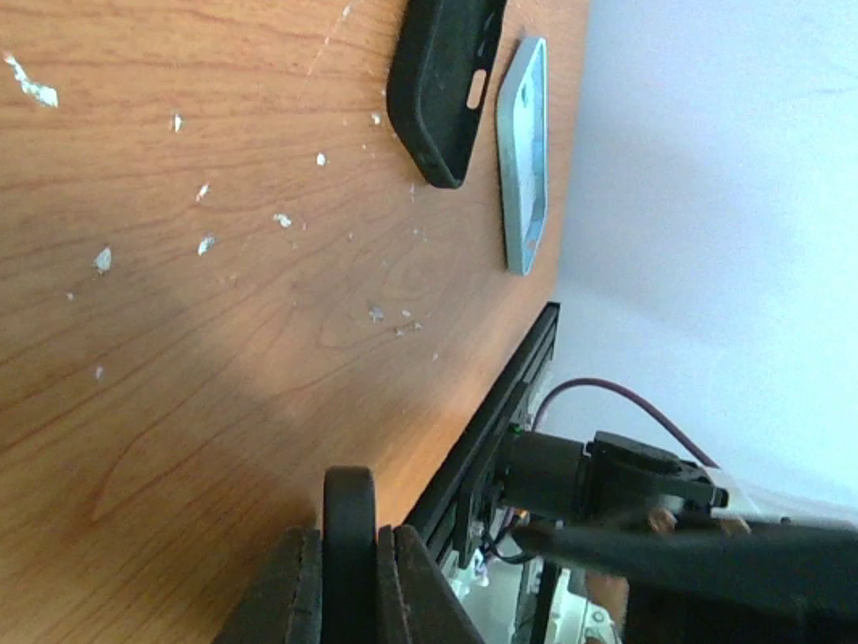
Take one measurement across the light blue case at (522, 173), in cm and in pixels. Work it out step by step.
Actual size ~ 15.1 cm
Edges: (522, 42), (522, 274)
Apparent size = 274 - 42 = 232 px
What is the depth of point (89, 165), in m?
0.110
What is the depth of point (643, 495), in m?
0.417
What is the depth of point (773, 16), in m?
0.583
